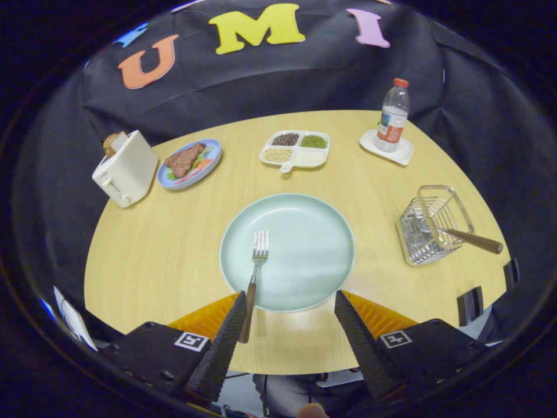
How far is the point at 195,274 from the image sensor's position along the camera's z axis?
27.6 cm

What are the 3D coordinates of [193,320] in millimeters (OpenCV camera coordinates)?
(-56, 78, 87)

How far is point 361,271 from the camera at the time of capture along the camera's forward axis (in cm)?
24.2

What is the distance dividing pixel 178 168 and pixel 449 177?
70.8 centimetres

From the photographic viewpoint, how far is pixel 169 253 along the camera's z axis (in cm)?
30.9

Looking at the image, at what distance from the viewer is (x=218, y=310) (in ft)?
0.345

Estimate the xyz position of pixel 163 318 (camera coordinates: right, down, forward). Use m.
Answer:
(-0.206, 0.212, 0.219)

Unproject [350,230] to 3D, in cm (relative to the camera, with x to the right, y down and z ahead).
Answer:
(10.6, 3.7, 26.0)

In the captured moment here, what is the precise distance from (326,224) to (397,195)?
0.172m

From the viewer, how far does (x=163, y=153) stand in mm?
588

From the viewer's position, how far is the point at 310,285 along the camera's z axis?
0.781 feet

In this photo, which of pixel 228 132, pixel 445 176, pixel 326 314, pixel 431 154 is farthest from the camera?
pixel 228 132

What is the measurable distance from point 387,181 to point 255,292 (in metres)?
0.351

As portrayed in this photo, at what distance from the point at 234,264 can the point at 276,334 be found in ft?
0.444

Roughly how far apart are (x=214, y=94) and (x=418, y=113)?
98.8cm

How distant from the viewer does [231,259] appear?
0.274 meters

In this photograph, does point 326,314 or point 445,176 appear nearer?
point 326,314

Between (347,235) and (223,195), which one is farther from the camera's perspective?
(223,195)

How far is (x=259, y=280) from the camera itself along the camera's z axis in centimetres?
25.5

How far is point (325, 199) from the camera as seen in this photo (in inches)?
13.50

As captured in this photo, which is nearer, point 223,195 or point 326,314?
point 326,314

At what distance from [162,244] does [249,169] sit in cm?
27.7

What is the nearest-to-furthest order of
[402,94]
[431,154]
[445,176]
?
[402,94] < [445,176] < [431,154]
